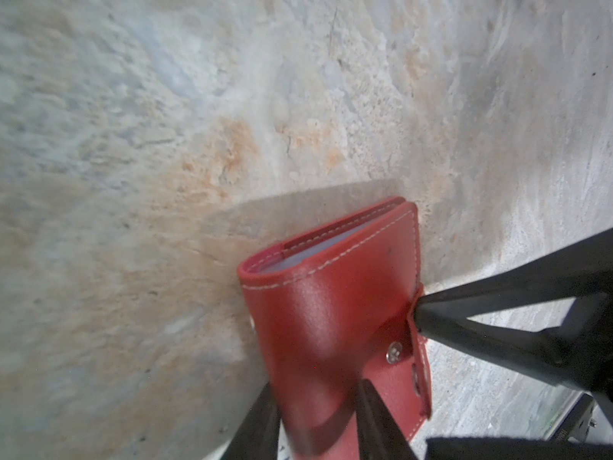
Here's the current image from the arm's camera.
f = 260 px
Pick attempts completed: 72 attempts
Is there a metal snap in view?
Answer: Yes, there is.
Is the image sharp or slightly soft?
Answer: Slightly soft and grainy.
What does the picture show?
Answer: A red leather-like card holder with pale stitching is by black gripper fingers on a mottled beige and grey stone-like surface.
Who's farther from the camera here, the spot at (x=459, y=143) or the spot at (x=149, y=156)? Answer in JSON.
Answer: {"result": "spot at (x=459, y=143)"}
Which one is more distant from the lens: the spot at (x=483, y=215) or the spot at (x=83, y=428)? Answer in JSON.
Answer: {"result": "spot at (x=483, y=215)"}
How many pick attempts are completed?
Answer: 72 attempts
